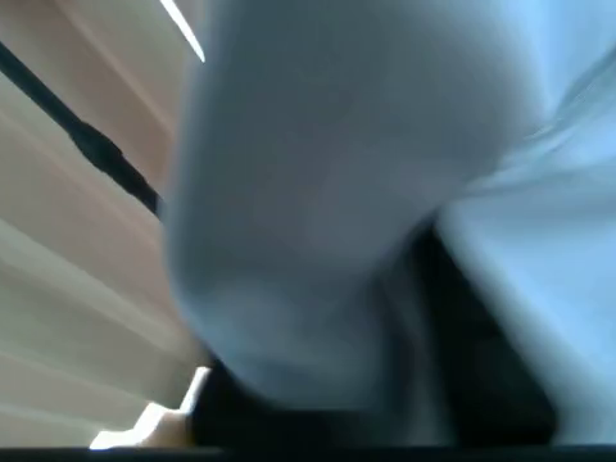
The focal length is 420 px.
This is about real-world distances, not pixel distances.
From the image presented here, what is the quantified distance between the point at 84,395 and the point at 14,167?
58.4cm

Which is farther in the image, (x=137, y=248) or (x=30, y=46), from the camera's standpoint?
(x=137, y=248)

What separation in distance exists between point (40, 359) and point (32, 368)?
2.7cm

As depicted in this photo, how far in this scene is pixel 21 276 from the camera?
2.240ft

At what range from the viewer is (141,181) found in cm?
49.5

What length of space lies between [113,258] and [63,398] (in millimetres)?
400

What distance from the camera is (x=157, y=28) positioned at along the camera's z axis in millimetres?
536

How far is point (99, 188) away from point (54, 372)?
17.49 inches

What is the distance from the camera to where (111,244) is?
738 millimetres

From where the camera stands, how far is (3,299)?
2.280 feet

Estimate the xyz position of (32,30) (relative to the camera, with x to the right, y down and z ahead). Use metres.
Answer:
(-0.327, -0.239, 0.492)

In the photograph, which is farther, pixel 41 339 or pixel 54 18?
pixel 41 339

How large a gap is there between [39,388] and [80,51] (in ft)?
2.28

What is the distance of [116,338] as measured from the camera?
2.839ft

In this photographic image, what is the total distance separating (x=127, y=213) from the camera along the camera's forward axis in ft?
2.38

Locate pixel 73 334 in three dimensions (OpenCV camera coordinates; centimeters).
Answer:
(-45.9, 20.2, 81.4)

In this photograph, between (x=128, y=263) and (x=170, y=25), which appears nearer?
(x=170, y=25)

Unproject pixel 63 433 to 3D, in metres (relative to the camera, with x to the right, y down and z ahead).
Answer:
(-0.579, 0.479, 0.980)

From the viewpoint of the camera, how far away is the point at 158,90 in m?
0.61

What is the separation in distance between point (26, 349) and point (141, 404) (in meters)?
0.36

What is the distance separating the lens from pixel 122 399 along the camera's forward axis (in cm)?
99.4
